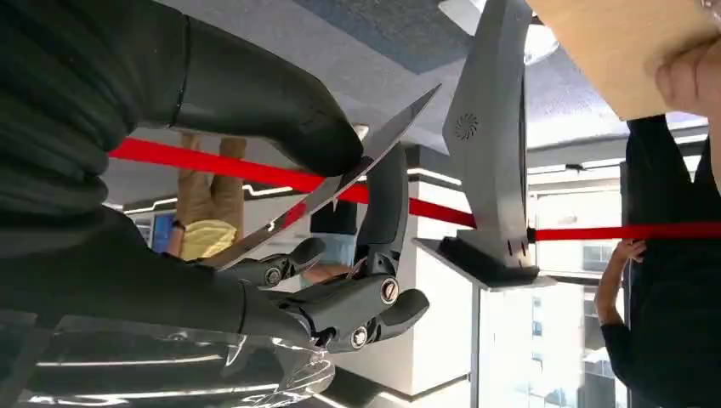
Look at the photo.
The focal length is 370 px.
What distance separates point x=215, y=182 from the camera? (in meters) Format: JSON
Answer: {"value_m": 2.48}
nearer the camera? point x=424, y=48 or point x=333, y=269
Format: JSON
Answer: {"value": "point x=424, y=48"}
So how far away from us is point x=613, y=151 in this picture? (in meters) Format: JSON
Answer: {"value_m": 2.95}
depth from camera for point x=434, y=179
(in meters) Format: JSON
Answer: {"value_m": 3.44}
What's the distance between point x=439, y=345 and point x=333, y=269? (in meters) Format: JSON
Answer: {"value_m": 1.43}
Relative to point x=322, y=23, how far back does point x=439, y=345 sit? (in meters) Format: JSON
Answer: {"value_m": 1.77}
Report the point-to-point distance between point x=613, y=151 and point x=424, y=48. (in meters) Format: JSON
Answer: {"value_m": 2.12}
